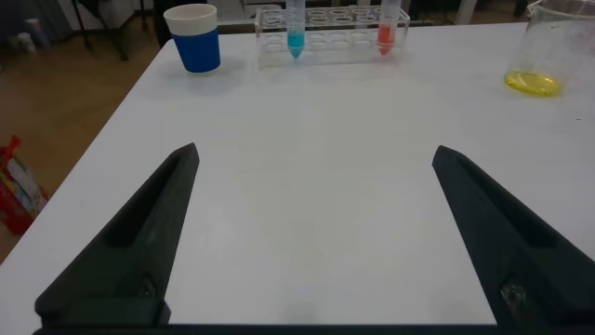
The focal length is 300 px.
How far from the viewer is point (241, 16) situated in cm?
197.9

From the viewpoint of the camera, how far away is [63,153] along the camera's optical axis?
4.908 ft

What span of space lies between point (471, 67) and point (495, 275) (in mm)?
487

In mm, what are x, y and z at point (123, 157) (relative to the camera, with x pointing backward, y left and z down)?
(-347, 197, -10)

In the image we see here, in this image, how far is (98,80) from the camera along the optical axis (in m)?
2.054

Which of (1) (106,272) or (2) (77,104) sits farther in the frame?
(2) (77,104)

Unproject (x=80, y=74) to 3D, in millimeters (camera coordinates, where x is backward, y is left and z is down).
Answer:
(-2123, 1513, -652)

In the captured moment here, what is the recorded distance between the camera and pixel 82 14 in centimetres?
264.9

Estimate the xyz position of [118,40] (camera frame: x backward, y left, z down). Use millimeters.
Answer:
(-2584, 1509, -1092)

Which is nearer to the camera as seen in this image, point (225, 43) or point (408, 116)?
point (408, 116)

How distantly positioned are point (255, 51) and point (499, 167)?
429mm

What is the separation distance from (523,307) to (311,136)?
0.953 ft

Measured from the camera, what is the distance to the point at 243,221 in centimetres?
27.8

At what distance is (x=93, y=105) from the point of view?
1.818 meters

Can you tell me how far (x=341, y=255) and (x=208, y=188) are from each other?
0.149 metres

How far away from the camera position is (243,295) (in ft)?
0.749

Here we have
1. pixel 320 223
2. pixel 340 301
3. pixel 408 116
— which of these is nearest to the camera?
pixel 340 301

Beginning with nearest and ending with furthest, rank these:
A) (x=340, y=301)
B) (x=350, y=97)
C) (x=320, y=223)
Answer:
(x=340, y=301) → (x=320, y=223) → (x=350, y=97)

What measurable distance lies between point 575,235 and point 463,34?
0.471m

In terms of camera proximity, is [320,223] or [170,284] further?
[320,223]

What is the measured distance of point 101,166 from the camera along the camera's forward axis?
0.339 m

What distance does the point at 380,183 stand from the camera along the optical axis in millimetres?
306

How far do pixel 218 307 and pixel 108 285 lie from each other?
0.499 ft
